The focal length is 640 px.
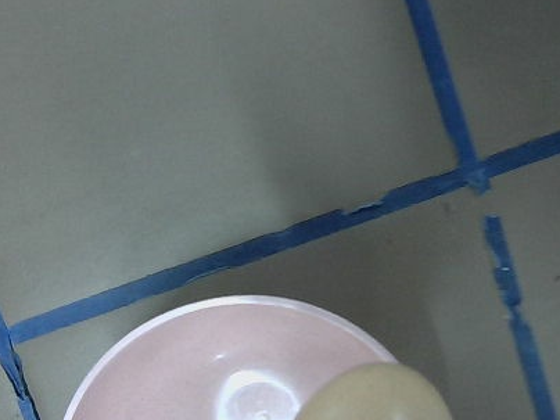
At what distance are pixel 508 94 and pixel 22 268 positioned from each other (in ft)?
0.76

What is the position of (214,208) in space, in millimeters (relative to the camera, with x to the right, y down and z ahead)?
(-29, 0, 291)

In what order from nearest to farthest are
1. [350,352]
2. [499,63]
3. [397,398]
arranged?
[397,398] < [350,352] < [499,63]

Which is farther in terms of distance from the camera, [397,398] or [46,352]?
[46,352]

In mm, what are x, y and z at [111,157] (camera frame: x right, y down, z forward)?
(-75, -23, 294)

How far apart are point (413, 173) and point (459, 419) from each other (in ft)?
0.38

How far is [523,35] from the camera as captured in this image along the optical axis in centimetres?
27.9

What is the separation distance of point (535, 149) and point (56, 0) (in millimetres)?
221

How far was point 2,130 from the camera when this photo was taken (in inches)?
11.70

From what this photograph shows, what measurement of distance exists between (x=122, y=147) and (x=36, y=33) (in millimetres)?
62

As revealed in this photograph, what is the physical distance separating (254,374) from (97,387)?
2.76 inches

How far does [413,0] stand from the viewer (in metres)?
0.28

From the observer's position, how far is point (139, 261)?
0.967 ft

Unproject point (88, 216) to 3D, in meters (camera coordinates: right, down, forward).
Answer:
(-0.087, 0.003, 0.296)

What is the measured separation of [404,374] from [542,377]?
0.16 meters

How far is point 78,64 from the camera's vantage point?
0.965 ft

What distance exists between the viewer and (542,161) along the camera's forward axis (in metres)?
0.28

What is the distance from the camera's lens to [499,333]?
0.28 meters

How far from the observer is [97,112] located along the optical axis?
0.29 meters

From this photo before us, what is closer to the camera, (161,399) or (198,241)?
(161,399)

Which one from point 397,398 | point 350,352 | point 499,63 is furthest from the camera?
point 499,63

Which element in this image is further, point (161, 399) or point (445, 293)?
point (445, 293)

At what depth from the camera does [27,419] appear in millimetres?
301
